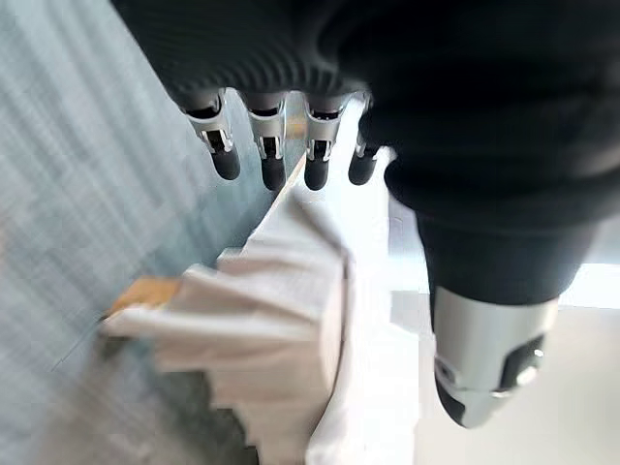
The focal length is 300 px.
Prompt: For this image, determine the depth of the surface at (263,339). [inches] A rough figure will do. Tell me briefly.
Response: The camera is separated from the surface at (263,339) by 23 inches.

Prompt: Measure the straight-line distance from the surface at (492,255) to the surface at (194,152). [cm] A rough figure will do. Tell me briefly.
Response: Taking depth into account, the surface at (492,255) and the surface at (194,152) are 95 centimeters apart.

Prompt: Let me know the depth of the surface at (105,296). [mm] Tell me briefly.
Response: The surface at (105,296) sits 660 millimeters from the camera.

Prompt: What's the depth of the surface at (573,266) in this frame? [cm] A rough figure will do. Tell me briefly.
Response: The camera is separated from the surface at (573,266) by 6 centimeters.

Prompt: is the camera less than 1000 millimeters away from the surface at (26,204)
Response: yes

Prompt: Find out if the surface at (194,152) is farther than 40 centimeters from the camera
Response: yes

